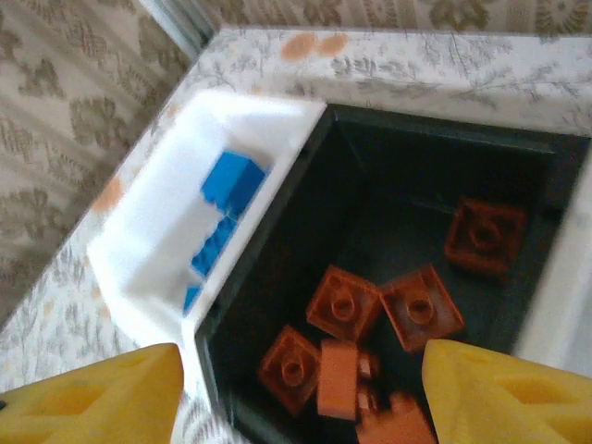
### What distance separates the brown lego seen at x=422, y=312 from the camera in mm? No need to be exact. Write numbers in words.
one hundred eighty-one millimetres

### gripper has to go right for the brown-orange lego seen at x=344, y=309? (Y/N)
Y

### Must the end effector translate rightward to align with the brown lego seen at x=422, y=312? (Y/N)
Y

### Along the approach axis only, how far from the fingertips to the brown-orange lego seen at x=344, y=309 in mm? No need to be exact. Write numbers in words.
ninety-two millimetres

